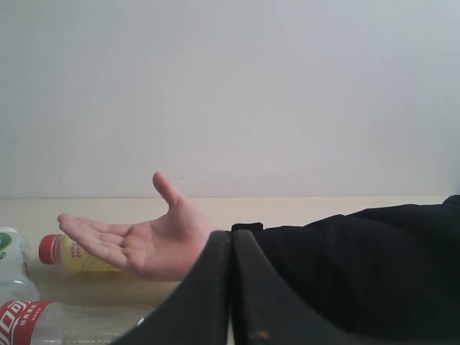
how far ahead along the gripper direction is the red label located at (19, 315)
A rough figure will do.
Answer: 17 cm
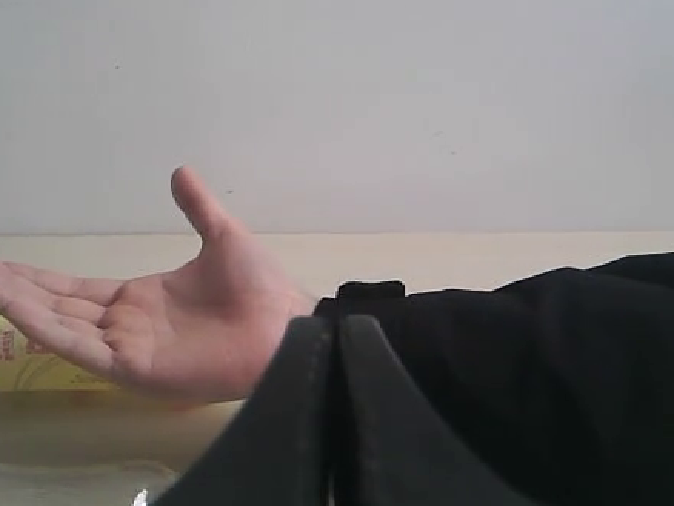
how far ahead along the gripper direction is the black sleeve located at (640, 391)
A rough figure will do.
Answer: 13 cm
